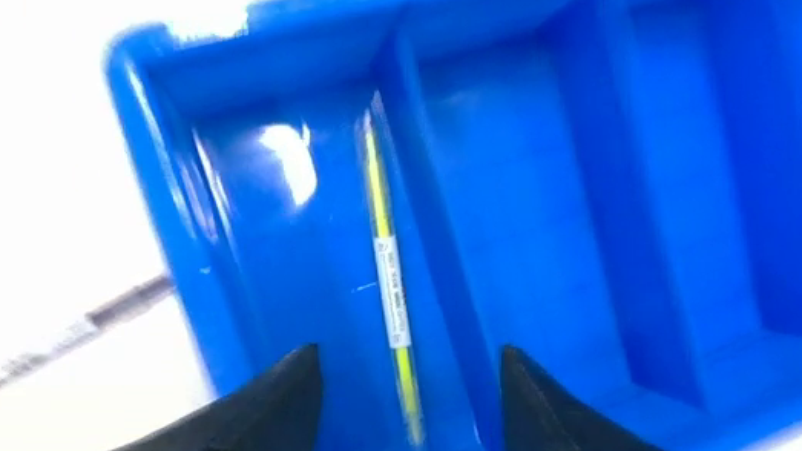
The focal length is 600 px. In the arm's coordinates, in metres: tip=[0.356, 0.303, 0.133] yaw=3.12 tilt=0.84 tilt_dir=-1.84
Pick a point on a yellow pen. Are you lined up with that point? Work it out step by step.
Yellow pen: pixel (379, 203)
Where the gripper would land if it went straight down: (349, 309)
Gap right in the image ≈ 0.012 m
Gap up in the image ≈ 0.045 m
Image right, in the arm's axes = (cos(yaw), sin(yaw)) = (cos(3.12), sin(3.12)) = (-1.000, 0.022)
Image up, in the arm's axes = (-sin(yaw), cos(yaw)) = (-0.022, -1.000)
Move = gap right × image right + gap up × image up = 0.012 × (-1.000, 0.022) + 0.045 × (-0.022, -1.000) = (-0.013, -0.045) m
Goal = tip + move = (0.356, 0.303) + (-0.013, -0.045) = (0.343, 0.258) m
Length of the move = √((-0.013)² + (-0.045)²) = 0.047 m
Lined up (within 0.02 m)? 0.047 ≥ 0.02, so no
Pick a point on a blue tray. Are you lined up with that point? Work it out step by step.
Blue tray: pixel (532, 80)
Where the gripper would land if it went straight down: (349, 309)
Gap right in the image ≈ 0.081 m
Gap up in the image ≈ 0.101 m
Image right, in the arm's axes = (cos(yaw), sin(yaw)) = (cos(3.12), sin(3.12)) = (-1.000, 0.022)
Image up, in the arm's axes = (-sin(yaw), cos(yaw)) = (-0.022, -1.000)
Move = gap right × image right + gap up × image up = 0.081 × (-1.000, 0.022) + 0.101 × (-0.022, -1.000) = (-0.083, -0.099) m
Goal = tip + move = (0.356, 0.303) + (-0.083, -0.099) = (0.273, 0.204) m
Length of the move = √((-0.083)² + (-0.099)²) = 0.129 m
Lined up (within 0.02 m)? 0.129 ≥ 0.02, so no
